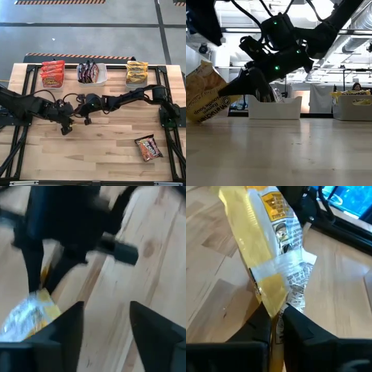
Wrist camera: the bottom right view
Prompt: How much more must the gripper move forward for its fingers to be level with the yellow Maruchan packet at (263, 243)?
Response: approximately 6 mm

